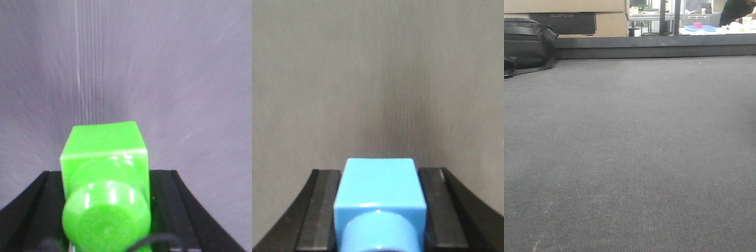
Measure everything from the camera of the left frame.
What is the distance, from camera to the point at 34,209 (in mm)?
83

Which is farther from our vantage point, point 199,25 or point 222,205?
point 222,205

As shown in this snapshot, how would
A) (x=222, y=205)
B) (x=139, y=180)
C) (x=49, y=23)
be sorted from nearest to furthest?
1. (x=139, y=180)
2. (x=49, y=23)
3. (x=222, y=205)

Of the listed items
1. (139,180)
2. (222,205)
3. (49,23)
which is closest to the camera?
(139,180)

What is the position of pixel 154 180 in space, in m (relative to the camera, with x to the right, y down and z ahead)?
(0.010, 0.020, 0.098)

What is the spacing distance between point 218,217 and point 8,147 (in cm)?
15.5

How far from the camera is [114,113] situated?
176mm

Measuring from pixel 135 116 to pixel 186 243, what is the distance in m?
0.115

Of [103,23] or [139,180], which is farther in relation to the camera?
[103,23]

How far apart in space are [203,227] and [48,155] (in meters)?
0.129

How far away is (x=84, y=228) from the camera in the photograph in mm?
82

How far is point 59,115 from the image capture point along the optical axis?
0.174 m

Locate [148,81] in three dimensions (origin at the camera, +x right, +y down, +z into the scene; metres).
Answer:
(0.016, -0.030, 0.179)

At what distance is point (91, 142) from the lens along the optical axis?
3.95 inches

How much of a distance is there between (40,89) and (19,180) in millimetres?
66

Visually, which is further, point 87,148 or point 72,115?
point 72,115

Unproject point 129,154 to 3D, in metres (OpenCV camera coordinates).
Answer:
(0.001, 0.010, 0.091)

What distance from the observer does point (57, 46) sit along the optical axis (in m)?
0.169

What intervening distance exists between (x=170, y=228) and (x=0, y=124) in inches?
5.48

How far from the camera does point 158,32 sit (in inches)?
6.77

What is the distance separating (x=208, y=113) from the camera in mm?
185

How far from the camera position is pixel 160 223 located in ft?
0.268
